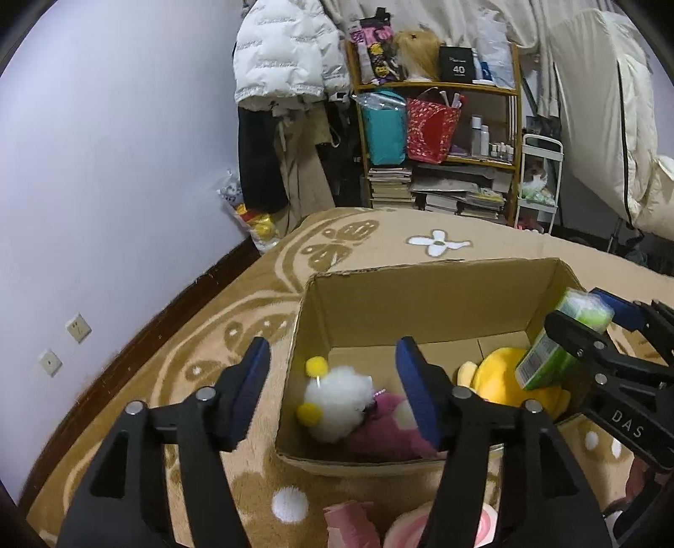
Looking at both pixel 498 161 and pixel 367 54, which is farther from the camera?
pixel 498 161

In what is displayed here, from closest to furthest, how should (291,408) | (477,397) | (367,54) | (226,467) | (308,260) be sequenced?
1. (477,397)
2. (291,408)
3. (226,467)
4. (308,260)
5. (367,54)

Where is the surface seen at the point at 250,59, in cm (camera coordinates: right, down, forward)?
(-26.2, -68.2, 58.0)

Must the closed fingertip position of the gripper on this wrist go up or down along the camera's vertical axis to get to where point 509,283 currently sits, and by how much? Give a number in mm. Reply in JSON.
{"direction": "up", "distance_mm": 27}

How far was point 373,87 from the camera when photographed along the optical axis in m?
0.843

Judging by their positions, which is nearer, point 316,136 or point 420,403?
point 420,403

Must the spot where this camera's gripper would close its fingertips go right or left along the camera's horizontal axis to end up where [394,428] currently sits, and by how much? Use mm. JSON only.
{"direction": "right", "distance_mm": 45}

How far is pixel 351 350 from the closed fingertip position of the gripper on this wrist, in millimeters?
147

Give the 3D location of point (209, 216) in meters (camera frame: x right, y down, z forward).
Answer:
(-0.566, -0.267, 1.077)

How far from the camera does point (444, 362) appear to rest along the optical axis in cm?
24.1

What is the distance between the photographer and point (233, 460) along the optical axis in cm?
18.5

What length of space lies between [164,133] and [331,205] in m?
0.813

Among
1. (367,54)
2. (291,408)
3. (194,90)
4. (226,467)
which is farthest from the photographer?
(194,90)

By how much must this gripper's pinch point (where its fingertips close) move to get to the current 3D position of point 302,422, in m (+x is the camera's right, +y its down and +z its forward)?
(-0.019, 0.057, 0.012)

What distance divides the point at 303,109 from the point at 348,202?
1.583 ft

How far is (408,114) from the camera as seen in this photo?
2.716 feet

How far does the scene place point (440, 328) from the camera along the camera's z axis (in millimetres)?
243

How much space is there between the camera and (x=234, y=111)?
101.0 centimetres

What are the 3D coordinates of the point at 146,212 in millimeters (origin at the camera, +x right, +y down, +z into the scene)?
(-734, -245, 809)

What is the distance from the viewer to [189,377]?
0.274 meters

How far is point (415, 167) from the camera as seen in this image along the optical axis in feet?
3.426

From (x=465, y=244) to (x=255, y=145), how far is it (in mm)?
873

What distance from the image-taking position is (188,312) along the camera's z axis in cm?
104.6

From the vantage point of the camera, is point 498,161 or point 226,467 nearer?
point 226,467

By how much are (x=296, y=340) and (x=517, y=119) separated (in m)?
1.094

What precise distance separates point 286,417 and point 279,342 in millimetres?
173

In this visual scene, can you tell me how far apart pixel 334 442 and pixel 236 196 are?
107.4 centimetres
